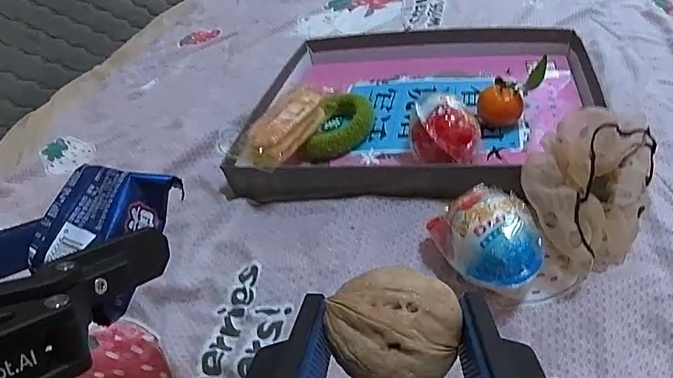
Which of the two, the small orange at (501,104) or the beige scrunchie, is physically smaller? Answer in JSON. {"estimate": "small orange"}
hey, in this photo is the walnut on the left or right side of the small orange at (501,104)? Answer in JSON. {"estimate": "left"}
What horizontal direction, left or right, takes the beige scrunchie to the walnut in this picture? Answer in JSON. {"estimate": "left"}
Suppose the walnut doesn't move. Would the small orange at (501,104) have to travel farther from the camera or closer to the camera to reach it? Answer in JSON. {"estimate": "closer"}
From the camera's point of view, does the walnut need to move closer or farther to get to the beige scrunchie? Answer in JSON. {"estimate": "farther"}
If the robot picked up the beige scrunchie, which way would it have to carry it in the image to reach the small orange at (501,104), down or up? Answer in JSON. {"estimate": "up"}
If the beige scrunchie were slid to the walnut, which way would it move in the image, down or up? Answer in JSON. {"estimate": "down"}
